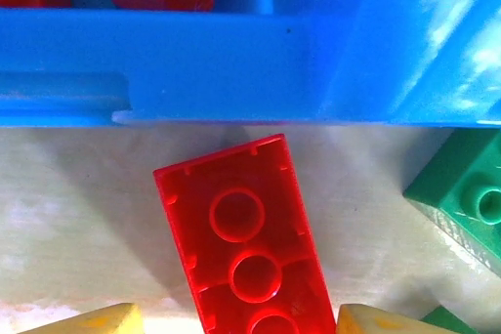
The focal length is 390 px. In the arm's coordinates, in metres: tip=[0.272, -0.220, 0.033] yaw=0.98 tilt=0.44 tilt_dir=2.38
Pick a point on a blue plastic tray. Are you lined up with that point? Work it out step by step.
Blue plastic tray: pixel (426, 35)
Where the gripper would land: (238, 299)
Offset right in the picture: about 0.017 m
Offset up in the picture: about 0.049 m
Picture right, in the arm's axes = (cos(yaw), sin(yaw)) = (cos(0.98), sin(0.98)) = (0.557, 0.830)
Picture up, in the arm's axes = (-sin(yaw), cos(yaw)) = (-0.830, 0.557)
Move = offset right * picture right + offset up * picture up = 0.017 * (0.557, 0.830) + 0.049 * (-0.830, 0.557) = (-0.031, 0.041) m
New position = tip + move = (0.272, -0.220) + (-0.031, 0.041) = (0.241, -0.179) m
Length of the move = sqrt((-0.031)^2 + 0.041^2) = 0.051 m
Lined up (within 0.02 m)? 0.051 >= 0.02, so no
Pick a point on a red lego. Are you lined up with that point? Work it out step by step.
Red lego: pixel (232, 204)
Where the gripper would land: (238, 299)
Offset right in the picture: about -0.002 m
Offset up in the picture: about 0.024 m
Picture right, in the arm's axes = (cos(yaw), sin(yaw)) = (cos(0.98), sin(0.98)) = (0.557, 0.830)
Picture up, in the arm's axes = (-sin(yaw), cos(yaw)) = (-0.830, 0.557)
Move = offset right * picture right + offset up * picture up = -0.002 * (0.557, 0.830) + 0.024 * (-0.830, 0.557) = (-0.021, 0.012) m
New position = tip + move = (0.272, -0.220) + (-0.021, 0.012) = (0.251, -0.208) m
Length of the move = sqrt((-0.021)^2 + 0.012^2) = 0.024 m
Lined up (within 0.02 m)? 0.024 >= 0.02, so no
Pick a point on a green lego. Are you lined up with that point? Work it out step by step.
Green lego: pixel (480, 188)
Where the gripper would land: (238, 299)
Offset right in the picture: about 0.059 m
Offset up in the picture: about 0.027 m
Picture right, in the arm's axes = (cos(yaw), sin(yaw)) = (cos(0.98), sin(0.98)) = (0.557, 0.830)
Picture up, in the arm's axes = (-sin(yaw), cos(yaw)) = (-0.830, 0.557)
Move = offset right * picture right + offset up * picture up = 0.059 * (0.557, 0.830) + 0.027 * (-0.830, 0.557) = (0.010, 0.064) m
New position = tip + move = (0.272, -0.220) + (0.010, 0.064) = (0.282, -0.156) m
Length of the move = sqrt(0.010^2 + 0.064^2) = 0.065 m
Lined up (within 0.02 m)? 0.065 >= 0.02, so no
